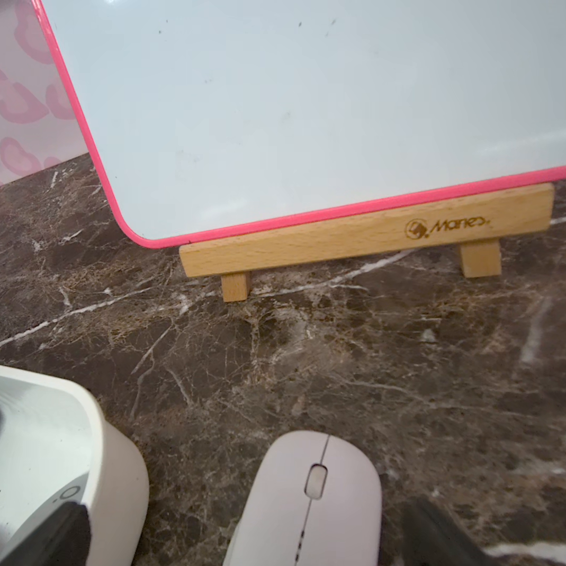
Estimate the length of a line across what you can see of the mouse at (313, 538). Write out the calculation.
Physical span ≈ 6.1 cm
Endpoints: (235, 530), (378, 545)
Apparent span = sqrt((378 - 235)^2 + (545 - 530)^2) = 144 px
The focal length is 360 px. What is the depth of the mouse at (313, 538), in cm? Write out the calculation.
Depth = focal length * physical span / apparent span = 360 * 6.1 / 144 = 15.2 cm
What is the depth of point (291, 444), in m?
0.18
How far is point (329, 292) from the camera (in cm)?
24.5
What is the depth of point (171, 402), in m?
0.24
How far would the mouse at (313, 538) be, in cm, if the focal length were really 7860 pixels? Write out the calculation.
Depth = focal length * physical span / apparent span = 7860 * 6.1 / 144 = 333.0 cm
